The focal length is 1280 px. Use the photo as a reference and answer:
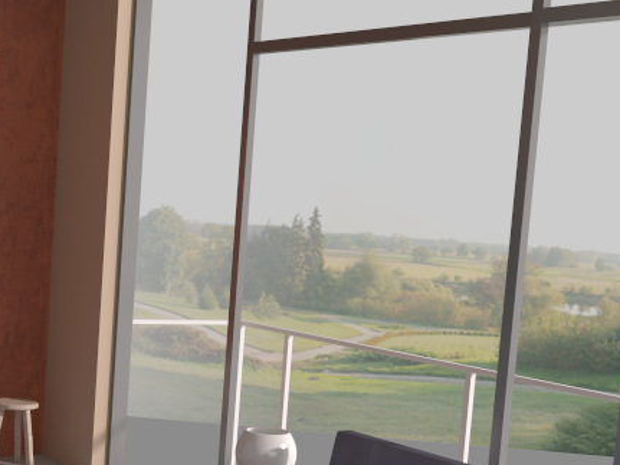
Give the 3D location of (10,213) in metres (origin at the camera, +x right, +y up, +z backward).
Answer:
(-1.58, 0.10, -6.73)

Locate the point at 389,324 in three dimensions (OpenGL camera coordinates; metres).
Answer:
(1.44, -1.69, -23.32)

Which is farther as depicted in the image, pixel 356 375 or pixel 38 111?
pixel 356 375

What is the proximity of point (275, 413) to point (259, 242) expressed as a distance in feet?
10.4

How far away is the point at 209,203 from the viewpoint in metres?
23.4

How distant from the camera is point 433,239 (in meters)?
23.3

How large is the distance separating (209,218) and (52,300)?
16.6 meters

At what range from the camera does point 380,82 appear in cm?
2325

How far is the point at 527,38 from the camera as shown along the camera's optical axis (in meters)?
23.2

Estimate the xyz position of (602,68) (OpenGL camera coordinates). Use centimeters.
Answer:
(514, 286, -2312)

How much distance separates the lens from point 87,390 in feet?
21.4

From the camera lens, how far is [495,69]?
23190 mm

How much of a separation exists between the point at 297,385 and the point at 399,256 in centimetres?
300

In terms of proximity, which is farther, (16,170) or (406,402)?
(406,402)

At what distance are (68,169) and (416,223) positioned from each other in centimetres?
1680

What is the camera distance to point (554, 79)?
23.2 meters

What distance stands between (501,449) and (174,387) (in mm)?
19482

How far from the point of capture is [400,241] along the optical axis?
23.3 m

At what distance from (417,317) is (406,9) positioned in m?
5.48

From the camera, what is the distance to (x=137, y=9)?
644 centimetres

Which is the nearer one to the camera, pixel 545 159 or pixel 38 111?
pixel 38 111
